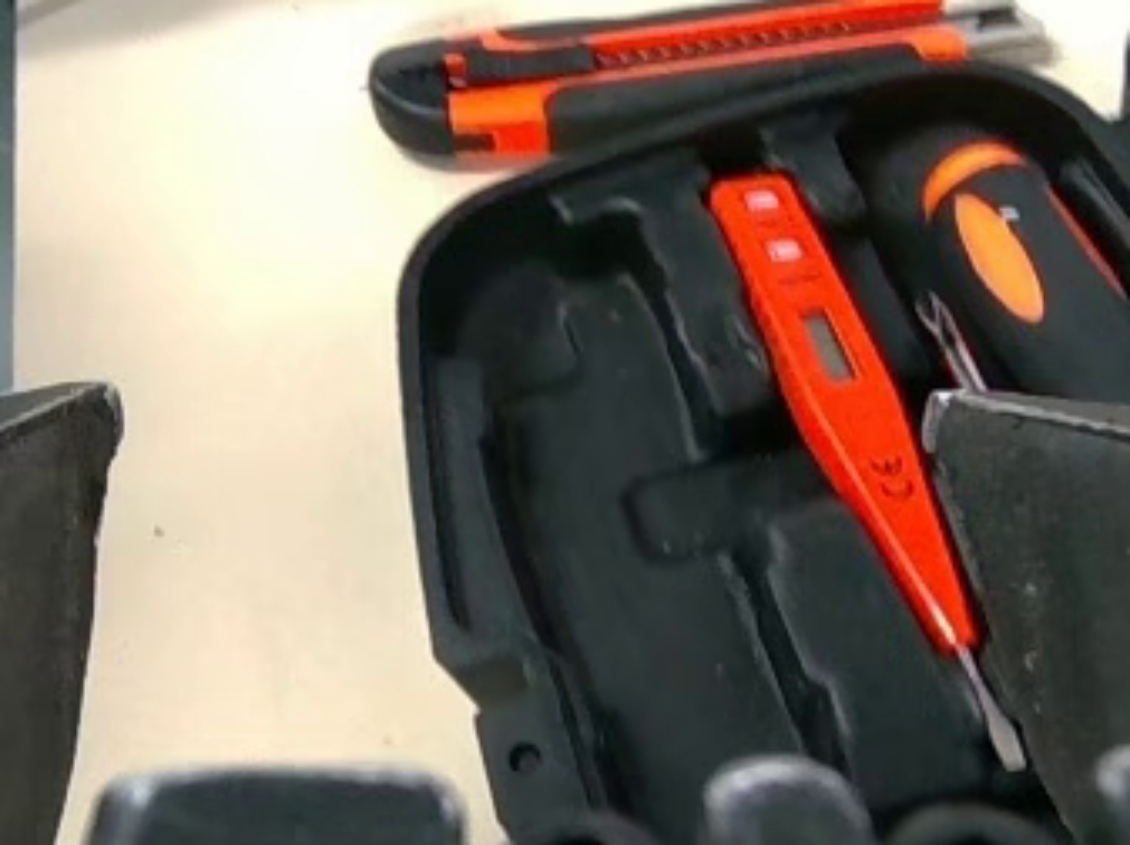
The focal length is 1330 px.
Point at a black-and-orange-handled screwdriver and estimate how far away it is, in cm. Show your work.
Location: (974, 229)
Edge pixels: (960, 320), (1083, 232)
Span in the image = sqrt((1083 - 960)**2 + (320 - 232)**2) = 151 px
Actual span ~ 2.7 cm
Depth = focal length * actual span / span in the image = 1330 * 2.7 / 151 = 23.8 cm
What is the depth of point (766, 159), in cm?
26.8
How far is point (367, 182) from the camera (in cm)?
31.9
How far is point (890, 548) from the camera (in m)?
0.215
